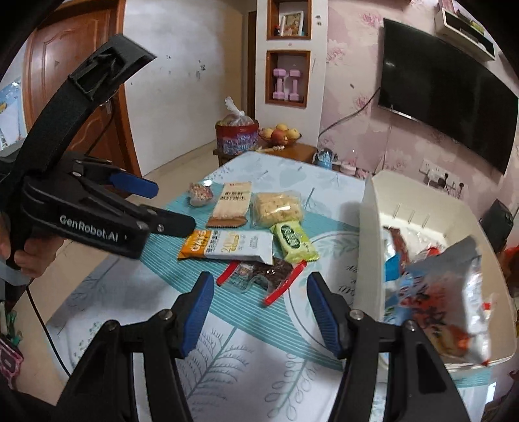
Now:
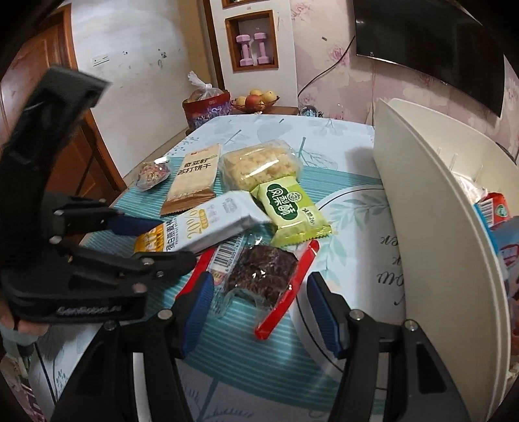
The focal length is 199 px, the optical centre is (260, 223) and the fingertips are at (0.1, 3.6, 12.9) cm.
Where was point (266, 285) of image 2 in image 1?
[274, 277]
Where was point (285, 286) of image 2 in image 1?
[284, 279]
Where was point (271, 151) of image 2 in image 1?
[287, 200]
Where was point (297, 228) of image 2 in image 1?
[299, 254]
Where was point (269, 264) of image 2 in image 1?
[277, 267]
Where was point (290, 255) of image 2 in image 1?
[289, 265]
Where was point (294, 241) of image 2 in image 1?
[293, 259]
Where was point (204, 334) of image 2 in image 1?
[229, 299]
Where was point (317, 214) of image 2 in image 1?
[311, 247]
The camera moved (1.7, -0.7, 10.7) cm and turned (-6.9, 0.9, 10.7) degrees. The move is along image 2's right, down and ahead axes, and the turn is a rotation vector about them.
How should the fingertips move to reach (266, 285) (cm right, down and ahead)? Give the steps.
In image 1: (274, 277)
Lens distortion: small
With the camera's turn undone = (274, 277) rotated by (6.9, -0.9, -10.7) degrees = (278, 249)
Shift in y = 249 - 285 = -36 px
Pixels from centre = 249 - 223 = 26 px
Depth = (focal length · move down - pixels from centre · move ahead) / shift = (199 · (-0.7) - 26 · 10.7) / (-36) = (-139.3 - 278.2) / (-36) = -417.5 / (-36) = 11.6 cm
Right of the camera = (x - centre x) · depth / focal length = (266 - 260) · 11.6 / 199 = 0.3 cm
Down from the camera = (y - centre y) · depth / focal length = (285 - 223) · 11.6 / 199 = 3.6 cm
Offset = (right, down, depth) - fingertips = (0.3, 3.6, 11.6) - (0.1, 3.6, 12.9) = (0.2, 0.0, -1.3) cm
Is that point where the fingertips would close? yes
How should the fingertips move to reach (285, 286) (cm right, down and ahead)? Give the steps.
In image 1: (284, 279)
Lens distortion: small
With the camera's turn undone = (284, 279) rotated by (6.9, -0.9, -10.7) degrees = (288, 249)
Shift in y = 249 - 286 = -37 px
Pixels from centre = 249 - 223 = 26 px
Depth = (focal length · move down - pixels from centre · move ahead) / shift = (199 · (-0.7) - 26 · 10.7) / (-37) = (-139.3 - 278.2) / (-37) = -417.5 / (-37) = 11.3 cm
Right of the camera = (x - centre x) · depth / focal length = (285 - 260) · 11.3 / 199 = 1.4 cm
Down from the camera = (y - centre y) · depth / focal length = (286 - 223) · 11.3 / 199 = 3.6 cm
Offset = (right, down, depth) - fingertips = (1.4, 3.6, 11.3) - (0.1, 3.6, 12.9) = (1.3, 0.0, -1.6) cm
Is that point where the fingertips would close? yes
